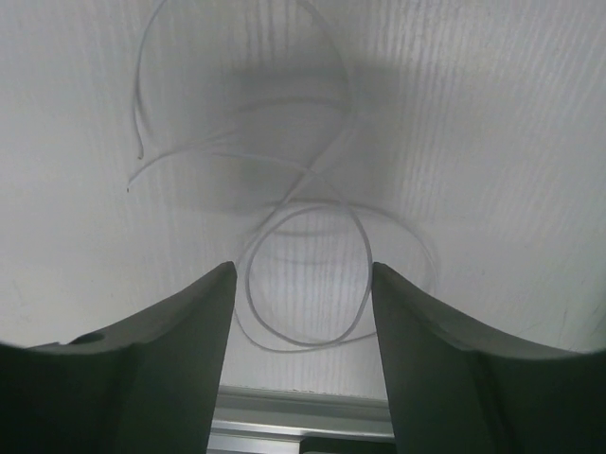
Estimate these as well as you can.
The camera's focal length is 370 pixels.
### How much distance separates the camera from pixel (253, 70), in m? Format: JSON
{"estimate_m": 0.141}

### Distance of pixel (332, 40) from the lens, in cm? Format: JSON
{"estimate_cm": 13.4}

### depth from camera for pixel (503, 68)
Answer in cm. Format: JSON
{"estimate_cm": 13.6}

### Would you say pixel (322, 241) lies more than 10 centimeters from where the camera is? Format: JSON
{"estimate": true}

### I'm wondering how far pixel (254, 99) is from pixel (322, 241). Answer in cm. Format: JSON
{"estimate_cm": 7.2}

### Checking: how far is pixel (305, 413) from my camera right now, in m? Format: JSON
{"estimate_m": 0.255}

